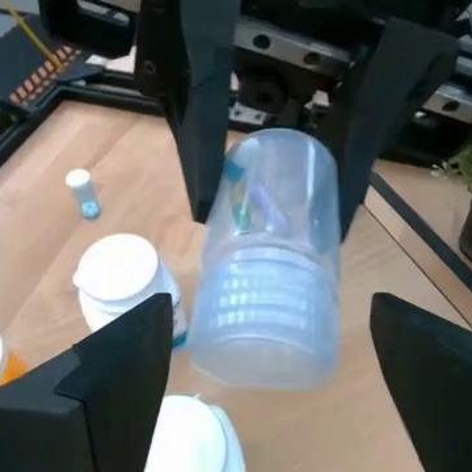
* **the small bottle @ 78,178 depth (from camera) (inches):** 19.1
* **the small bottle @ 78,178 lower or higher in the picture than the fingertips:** higher
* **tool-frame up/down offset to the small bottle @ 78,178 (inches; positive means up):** -1.8
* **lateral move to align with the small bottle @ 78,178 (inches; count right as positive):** -7.4
